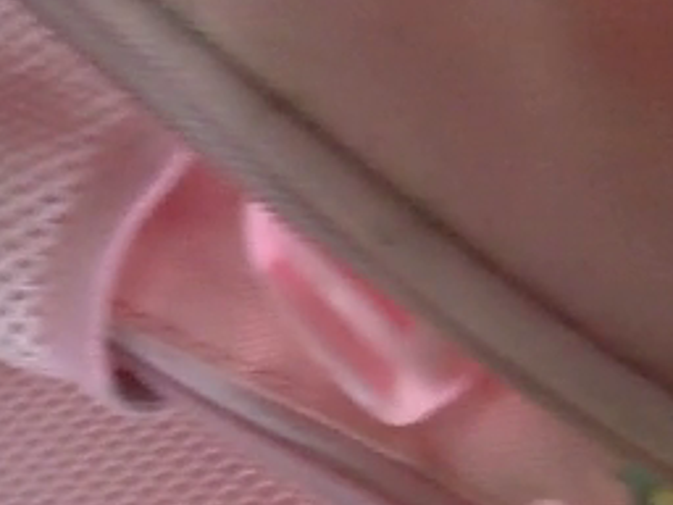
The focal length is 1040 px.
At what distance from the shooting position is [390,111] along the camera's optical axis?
0.09 m

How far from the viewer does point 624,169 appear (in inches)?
3.38

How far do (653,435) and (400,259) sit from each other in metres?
0.03

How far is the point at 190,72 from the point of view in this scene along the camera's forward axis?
94 millimetres

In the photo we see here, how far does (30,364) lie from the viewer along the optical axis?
148 mm

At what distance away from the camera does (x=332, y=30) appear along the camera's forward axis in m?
0.09

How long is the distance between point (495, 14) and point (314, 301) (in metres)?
0.04

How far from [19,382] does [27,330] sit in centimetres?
4.0

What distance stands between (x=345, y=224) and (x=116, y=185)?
5.5 centimetres

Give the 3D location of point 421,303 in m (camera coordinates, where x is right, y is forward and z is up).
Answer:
(0.007, 0.090, -0.005)

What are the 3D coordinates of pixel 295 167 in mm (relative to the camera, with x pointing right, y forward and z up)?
(-3, 90, 7)

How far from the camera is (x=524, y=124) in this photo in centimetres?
8.7

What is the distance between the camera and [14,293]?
5.58 inches

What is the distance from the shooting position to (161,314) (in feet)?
0.46

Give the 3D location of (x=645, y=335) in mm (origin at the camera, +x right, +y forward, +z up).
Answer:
(26, 86, -7)

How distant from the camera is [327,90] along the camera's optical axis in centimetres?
9.1
